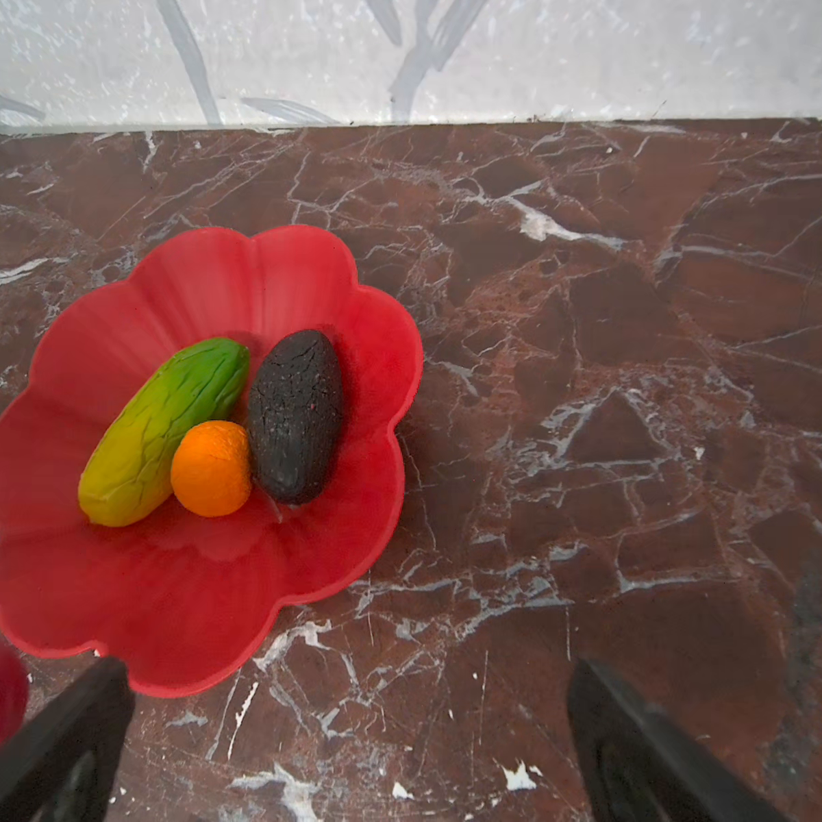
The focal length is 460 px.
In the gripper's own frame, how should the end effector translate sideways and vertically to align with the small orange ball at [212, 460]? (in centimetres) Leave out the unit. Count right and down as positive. [-6.5, 4.1]
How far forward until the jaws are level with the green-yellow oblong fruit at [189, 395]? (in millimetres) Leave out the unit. 184
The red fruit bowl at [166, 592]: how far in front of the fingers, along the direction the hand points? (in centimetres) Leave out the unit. 12.6
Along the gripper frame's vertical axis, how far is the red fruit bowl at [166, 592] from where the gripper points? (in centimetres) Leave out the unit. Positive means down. 10.9
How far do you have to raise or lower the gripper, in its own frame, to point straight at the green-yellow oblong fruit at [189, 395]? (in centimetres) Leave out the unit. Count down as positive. 2.5
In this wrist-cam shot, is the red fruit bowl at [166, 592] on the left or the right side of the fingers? left
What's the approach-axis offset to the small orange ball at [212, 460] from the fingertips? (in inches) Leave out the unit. 5.7
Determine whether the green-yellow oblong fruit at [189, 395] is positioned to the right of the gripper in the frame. No.
